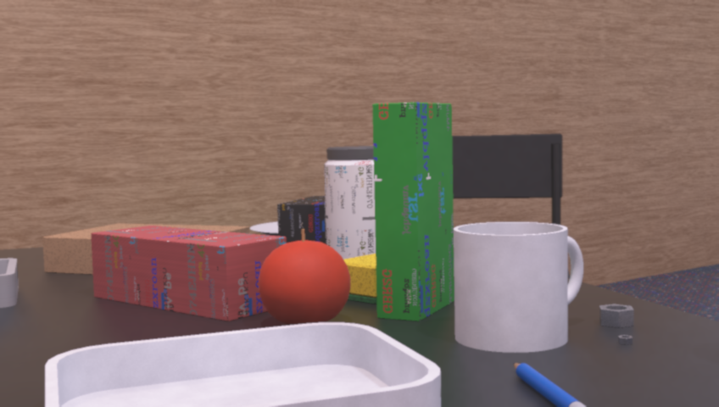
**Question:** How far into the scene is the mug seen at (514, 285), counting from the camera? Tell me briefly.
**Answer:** Maybe 629 millimetres.

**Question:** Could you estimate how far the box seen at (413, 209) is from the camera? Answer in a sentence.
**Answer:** It's roughly 733 millimetres from the lens.

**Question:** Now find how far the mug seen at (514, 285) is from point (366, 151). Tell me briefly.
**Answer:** Around 407 millimetres.

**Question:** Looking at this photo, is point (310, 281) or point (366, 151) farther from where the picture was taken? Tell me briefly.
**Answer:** Farther: point (366, 151)

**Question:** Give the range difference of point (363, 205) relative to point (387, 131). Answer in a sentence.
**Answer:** Point (363, 205) sits 268 millimetres further back.

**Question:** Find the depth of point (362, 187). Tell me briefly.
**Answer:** Maybe 1003 millimetres.

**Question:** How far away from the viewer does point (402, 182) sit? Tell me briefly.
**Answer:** Somewhere near 735 millimetres.

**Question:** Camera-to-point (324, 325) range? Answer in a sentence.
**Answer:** The depth is 600 millimetres.

